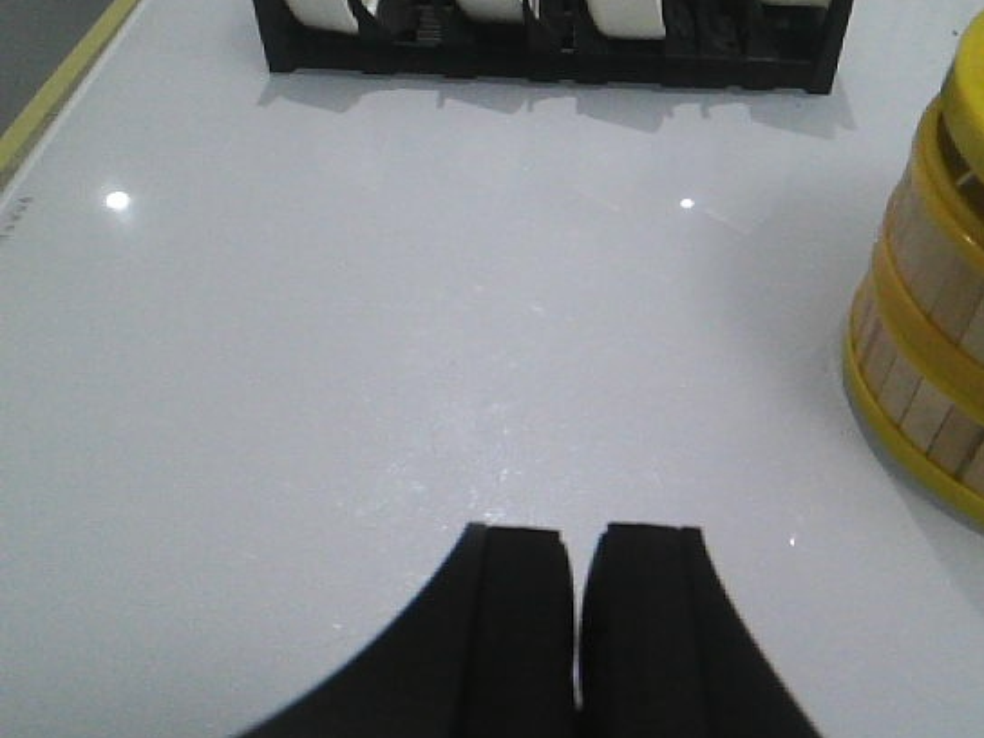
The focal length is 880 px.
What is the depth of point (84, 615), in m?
0.353
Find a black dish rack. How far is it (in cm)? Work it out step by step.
Pixel: (726, 40)
Opposite edges: (264, 45), (842, 45)
Size in pixels = 842 − 264 = 578 px
True size ≈ 40.0 cm
Depth = focal length × true size / size in pixels = 880 × 40.0 / 578 = 60.9 cm
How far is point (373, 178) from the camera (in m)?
0.558
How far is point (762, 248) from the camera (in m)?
0.522
